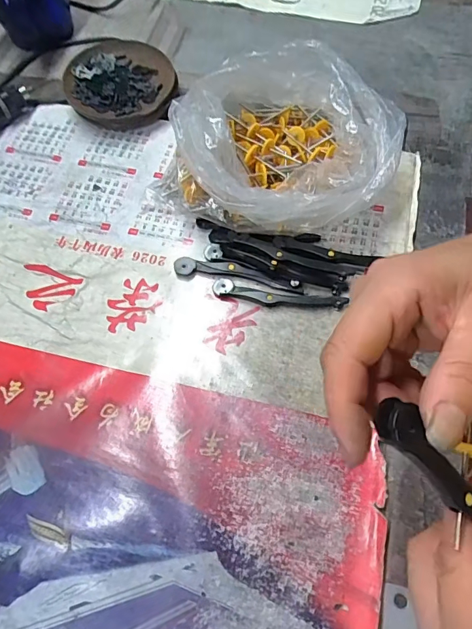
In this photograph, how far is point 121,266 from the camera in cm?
39.8

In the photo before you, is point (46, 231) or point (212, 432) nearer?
point (212, 432)

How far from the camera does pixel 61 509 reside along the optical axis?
311 millimetres

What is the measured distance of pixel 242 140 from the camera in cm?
41.9

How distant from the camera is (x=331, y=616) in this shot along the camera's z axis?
0.274 meters

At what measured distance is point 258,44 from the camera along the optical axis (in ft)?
1.727

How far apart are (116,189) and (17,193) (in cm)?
9.7

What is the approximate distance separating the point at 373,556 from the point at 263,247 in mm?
243

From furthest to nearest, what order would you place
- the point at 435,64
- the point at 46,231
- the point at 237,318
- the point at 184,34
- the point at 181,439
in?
the point at 184,34 → the point at 435,64 → the point at 46,231 → the point at 237,318 → the point at 181,439

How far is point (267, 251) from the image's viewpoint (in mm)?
381

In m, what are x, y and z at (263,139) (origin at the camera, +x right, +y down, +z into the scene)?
(0.025, -0.163, 0.414)

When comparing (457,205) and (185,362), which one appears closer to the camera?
(185,362)

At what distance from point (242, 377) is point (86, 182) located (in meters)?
0.254

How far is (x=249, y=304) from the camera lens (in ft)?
1.231

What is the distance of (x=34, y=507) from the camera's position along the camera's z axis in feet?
1.025

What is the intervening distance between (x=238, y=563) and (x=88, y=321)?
0.719 ft

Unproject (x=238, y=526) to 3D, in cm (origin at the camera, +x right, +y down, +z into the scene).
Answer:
(0.2, 14.3, 30.1)

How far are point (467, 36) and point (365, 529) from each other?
1.774 ft

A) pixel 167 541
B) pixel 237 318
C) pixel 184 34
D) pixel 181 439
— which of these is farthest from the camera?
pixel 184 34

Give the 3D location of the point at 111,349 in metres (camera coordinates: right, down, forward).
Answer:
(-0.102, 0.029, 0.364)

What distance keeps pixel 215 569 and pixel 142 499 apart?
67 mm

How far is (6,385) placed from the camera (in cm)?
35.3

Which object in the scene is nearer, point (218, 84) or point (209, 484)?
point (209, 484)
